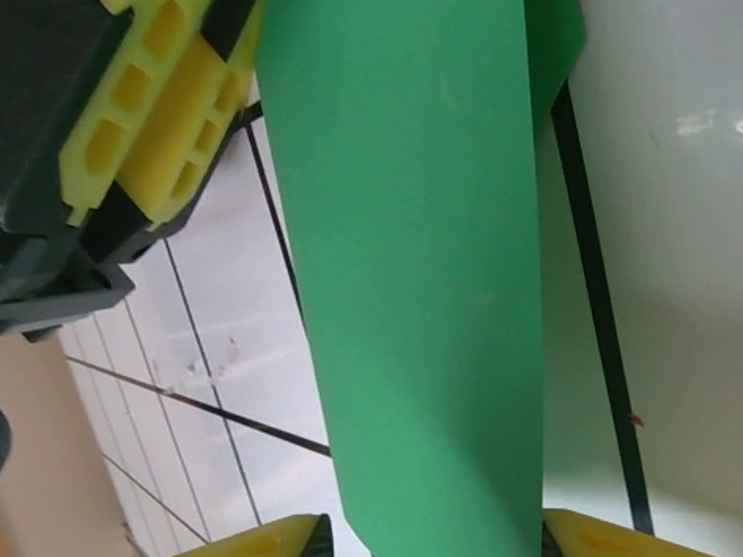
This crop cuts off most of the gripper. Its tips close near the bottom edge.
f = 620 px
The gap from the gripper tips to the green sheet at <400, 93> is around 0.07 meters.
